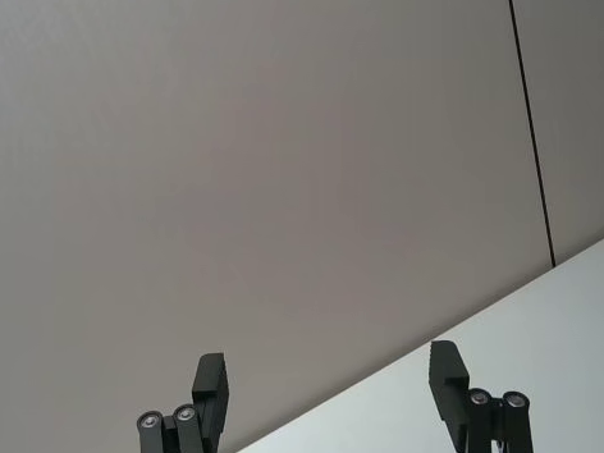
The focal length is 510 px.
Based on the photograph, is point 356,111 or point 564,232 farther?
point 564,232

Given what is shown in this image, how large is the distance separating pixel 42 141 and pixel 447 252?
0.36 meters

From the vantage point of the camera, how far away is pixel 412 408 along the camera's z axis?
40.8 cm

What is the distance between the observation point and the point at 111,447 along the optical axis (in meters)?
0.39

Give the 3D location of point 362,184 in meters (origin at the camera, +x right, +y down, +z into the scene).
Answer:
(0.053, -0.036, 0.437)

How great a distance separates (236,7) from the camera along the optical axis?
14.22 inches

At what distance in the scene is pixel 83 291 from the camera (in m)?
0.36

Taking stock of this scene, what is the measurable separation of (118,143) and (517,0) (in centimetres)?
38.7

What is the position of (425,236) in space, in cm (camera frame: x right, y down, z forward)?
(11.6, 0.9, 47.6)

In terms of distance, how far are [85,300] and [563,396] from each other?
1.171 ft

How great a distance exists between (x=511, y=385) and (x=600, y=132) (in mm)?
316

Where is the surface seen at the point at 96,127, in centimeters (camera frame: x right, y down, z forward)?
(-14.0, -6.8, 34.0)

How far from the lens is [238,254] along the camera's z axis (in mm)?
401

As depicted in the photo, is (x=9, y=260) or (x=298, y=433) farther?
(x=298, y=433)

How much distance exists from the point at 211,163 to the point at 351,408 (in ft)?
0.76

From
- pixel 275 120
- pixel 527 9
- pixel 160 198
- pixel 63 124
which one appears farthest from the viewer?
pixel 527 9

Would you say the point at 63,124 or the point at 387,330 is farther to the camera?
the point at 387,330

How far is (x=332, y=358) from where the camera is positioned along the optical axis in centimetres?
45.7

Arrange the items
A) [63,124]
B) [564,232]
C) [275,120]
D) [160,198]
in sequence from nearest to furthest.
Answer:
[63,124] < [160,198] < [275,120] < [564,232]

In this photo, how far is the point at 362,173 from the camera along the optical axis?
434 mm

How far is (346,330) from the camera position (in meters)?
0.46

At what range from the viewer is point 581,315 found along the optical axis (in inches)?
18.06

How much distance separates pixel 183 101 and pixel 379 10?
182 mm
